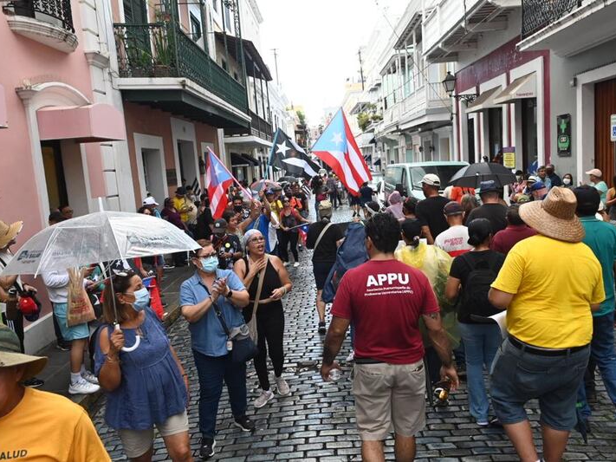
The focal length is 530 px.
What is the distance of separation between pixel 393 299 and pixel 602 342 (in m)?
1.89

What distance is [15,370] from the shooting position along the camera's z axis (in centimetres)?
188

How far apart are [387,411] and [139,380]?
1508 millimetres

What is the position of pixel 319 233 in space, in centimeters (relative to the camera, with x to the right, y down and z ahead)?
(14, 3, 665)

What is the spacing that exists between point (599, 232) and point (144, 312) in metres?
3.28

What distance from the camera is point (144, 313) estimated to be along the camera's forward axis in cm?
336

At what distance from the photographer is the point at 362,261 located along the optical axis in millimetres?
5479

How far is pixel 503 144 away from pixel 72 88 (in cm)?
1244

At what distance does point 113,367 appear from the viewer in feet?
10.1

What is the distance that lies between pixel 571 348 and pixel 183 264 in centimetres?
1068

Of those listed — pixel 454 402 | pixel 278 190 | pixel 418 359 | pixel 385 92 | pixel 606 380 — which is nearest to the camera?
pixel 418 359

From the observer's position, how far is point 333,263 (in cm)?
658

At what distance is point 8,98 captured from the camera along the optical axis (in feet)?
22.8

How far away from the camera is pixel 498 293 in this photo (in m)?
3.11

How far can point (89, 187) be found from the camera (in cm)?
917

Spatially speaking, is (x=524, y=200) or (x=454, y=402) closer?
(x=454, y=402)

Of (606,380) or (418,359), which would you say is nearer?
(418,359)

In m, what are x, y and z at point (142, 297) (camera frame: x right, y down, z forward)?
(-1.02, 0.41, 3.30)

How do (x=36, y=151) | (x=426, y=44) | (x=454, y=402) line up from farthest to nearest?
(x=426, y=44) → (x=36, y=151) → (x=454, y=402)

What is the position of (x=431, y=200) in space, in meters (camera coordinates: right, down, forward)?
(1.60, -0.39, 6.76)

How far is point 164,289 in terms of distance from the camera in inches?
392

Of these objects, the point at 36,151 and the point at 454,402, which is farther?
the point at 36,151

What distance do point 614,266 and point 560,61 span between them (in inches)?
395
